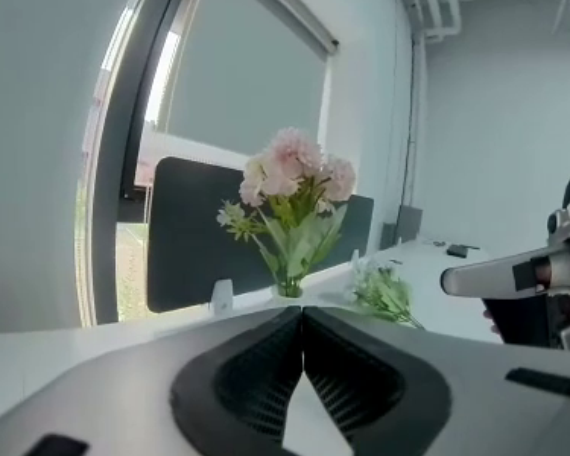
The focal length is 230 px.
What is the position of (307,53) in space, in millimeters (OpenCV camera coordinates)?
(89, -723, 790)

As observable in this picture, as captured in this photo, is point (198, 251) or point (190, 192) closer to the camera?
point (190, 192)

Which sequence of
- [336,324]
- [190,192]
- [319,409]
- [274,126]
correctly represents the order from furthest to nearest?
[274,126]
[190,192]
[319,409]
[336,324]

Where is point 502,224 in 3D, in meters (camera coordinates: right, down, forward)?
(1.791, 0.024, 1.457)

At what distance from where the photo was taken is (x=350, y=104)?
881 mm

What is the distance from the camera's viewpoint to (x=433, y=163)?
1741 mm

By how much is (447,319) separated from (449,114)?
6.622 ft

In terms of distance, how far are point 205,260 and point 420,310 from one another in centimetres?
47.6

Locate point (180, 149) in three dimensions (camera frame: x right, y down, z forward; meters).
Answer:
(-0.294, -0.211, 0.584)

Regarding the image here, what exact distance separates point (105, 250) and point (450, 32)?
108.45 inches

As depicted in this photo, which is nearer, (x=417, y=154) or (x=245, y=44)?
(x=245, y=44)

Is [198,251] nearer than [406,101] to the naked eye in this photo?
Yes

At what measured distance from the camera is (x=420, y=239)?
5.579ft

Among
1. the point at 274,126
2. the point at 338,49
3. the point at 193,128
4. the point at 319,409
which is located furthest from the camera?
the point at 338,49

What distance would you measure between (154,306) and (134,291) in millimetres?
359

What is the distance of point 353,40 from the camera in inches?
32.94

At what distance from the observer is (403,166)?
1.602m

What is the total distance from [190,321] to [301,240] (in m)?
0.258

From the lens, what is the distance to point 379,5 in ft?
2.830

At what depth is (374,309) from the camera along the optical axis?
1.432 feet

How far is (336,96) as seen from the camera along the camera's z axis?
0.914m

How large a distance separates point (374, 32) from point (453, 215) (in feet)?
5.190

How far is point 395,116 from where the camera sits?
4.178 feet
